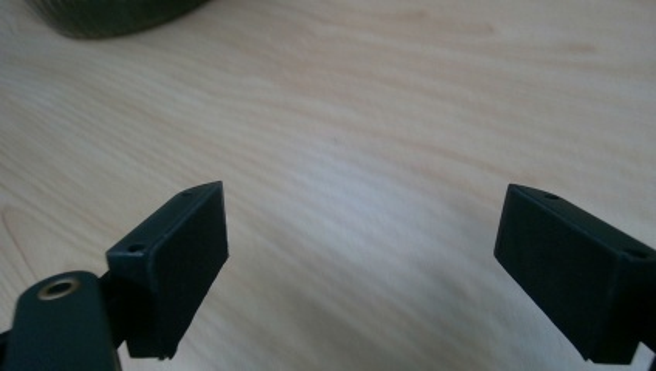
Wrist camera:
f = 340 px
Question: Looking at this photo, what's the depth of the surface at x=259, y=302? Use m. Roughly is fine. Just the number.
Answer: 0.12

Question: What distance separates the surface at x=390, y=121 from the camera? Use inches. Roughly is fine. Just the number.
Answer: 6

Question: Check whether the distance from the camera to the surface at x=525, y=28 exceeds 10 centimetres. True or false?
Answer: true

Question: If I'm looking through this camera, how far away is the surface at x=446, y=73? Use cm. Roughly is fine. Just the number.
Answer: 18

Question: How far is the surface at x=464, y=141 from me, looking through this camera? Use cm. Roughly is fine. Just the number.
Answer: 15

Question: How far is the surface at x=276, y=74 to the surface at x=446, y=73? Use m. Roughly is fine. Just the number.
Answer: 0.09

